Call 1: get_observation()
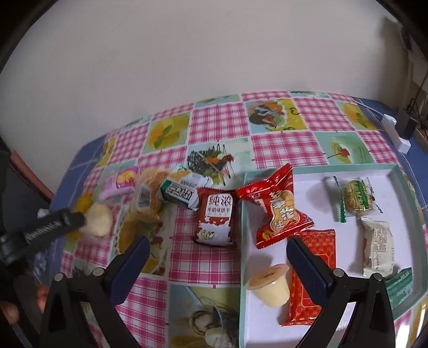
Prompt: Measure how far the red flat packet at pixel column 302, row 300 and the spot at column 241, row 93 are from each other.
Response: 44 cm

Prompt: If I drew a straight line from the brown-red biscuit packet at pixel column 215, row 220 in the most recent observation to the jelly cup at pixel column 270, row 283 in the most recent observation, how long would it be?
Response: 10 cm

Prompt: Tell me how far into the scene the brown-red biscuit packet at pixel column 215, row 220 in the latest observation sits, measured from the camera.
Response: 19 cm

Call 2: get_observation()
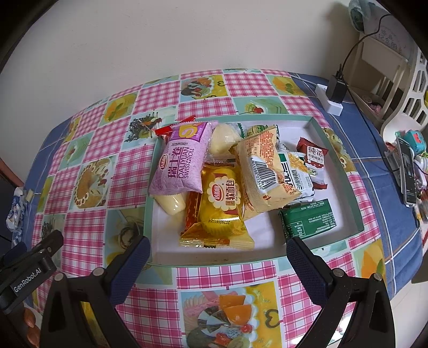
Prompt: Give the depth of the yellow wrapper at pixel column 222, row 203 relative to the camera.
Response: 16 cm

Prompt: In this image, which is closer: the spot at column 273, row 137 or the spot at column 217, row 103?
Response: the spot at column 273, row 137

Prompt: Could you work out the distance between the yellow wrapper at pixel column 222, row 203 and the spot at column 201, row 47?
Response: 47 cm

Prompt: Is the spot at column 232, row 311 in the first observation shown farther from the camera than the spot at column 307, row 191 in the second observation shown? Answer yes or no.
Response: no

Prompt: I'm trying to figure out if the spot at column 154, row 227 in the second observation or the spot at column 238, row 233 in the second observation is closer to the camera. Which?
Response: the spot at column 238, row 233 in the second observation

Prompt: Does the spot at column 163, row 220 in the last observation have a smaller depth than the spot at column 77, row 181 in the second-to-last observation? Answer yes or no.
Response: yes

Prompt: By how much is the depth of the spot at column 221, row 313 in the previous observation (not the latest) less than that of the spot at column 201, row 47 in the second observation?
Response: 20 cm

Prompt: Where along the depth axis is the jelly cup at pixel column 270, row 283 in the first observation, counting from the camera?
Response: 12 cm

